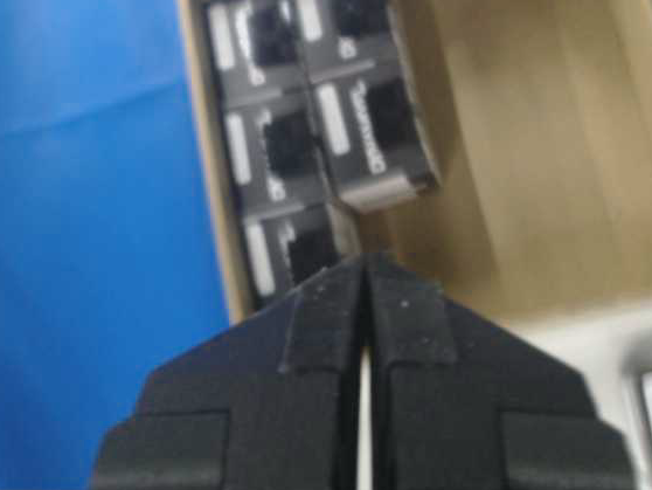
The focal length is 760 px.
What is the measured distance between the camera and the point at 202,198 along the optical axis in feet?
1.461

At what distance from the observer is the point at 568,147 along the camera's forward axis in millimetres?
400

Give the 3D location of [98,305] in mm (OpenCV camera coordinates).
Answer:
(-135, 36, 454)

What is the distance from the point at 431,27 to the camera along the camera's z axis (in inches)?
16.82

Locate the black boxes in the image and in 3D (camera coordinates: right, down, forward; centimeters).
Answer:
[319, 125], at (-0.3, -6.0, 38.2)

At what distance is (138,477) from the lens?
79 millimetres

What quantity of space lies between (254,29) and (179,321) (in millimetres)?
169

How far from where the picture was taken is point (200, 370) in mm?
91

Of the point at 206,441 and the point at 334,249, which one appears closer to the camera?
the point at 206,441

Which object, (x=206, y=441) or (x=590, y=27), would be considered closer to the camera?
(x=206, y=441)

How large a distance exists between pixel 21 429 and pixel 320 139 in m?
0.253

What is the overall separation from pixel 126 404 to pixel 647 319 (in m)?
0.289

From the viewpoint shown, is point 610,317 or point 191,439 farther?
point 610,317

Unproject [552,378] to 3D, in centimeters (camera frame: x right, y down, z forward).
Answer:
(2.6, 1.5, 8.7)

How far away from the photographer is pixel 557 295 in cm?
39.3

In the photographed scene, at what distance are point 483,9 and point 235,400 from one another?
380mm

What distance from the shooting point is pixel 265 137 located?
38.6cm

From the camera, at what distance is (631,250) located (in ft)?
1.268
